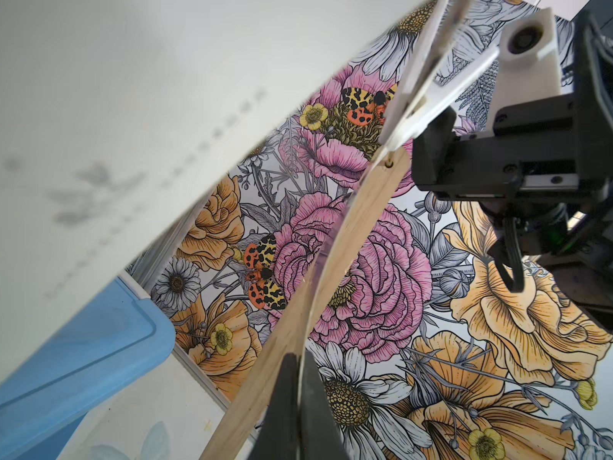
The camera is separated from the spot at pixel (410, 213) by 529 mm.
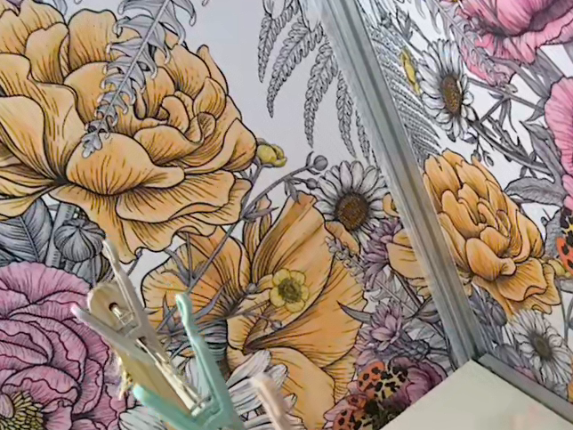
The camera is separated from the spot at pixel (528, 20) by 538 mm.
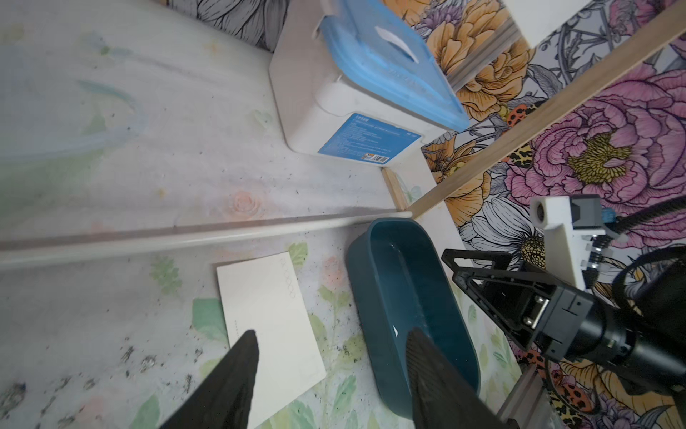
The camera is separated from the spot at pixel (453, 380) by 68 mm.
